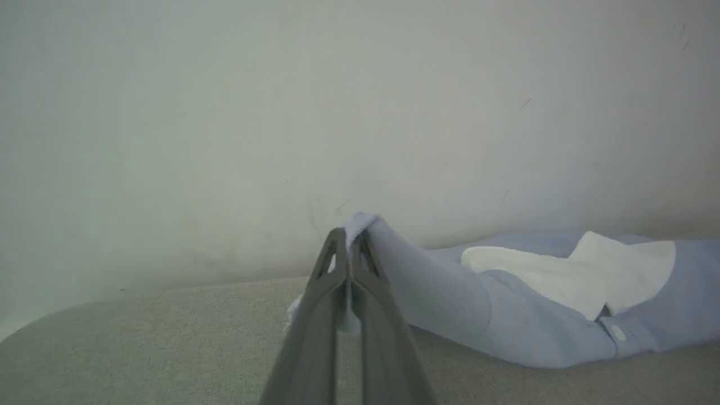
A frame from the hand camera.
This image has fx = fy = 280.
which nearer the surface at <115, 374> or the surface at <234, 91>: surface at <115, 374>
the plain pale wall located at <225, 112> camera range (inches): 11
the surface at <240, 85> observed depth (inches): 10
